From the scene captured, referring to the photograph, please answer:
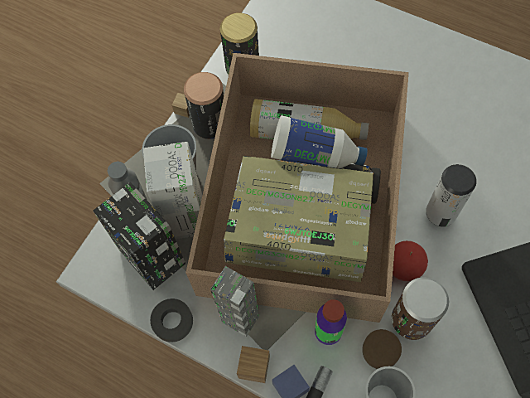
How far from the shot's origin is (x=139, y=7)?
2.112m

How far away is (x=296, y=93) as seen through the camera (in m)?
1.202

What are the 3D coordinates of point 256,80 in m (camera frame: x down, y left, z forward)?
(-0.214, 0.016, 1.184)

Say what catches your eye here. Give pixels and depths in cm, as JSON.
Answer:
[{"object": "bottle", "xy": [330, 322], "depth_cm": 94.1}, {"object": "can", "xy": [204, 103], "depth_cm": 109.1}]

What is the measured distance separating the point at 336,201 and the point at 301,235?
8.3 centimetres

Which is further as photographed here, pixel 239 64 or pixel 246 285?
pixel 239 64

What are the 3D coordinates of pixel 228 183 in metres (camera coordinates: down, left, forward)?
(-0.027, 0.063, 1.159)

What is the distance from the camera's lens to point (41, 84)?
2.000m

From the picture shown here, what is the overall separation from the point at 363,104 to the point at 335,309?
433mm

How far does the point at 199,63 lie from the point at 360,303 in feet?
4.059

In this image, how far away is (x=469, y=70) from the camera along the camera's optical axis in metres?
1.247

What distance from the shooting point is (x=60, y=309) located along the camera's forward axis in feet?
5.590

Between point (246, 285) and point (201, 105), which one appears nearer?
point (246, 285)

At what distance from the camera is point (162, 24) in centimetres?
208.1

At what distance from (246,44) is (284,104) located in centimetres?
12.4

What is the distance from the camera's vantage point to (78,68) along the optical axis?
202.0cm

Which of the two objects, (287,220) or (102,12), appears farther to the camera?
(102,12)

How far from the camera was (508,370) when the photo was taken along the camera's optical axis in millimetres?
1008
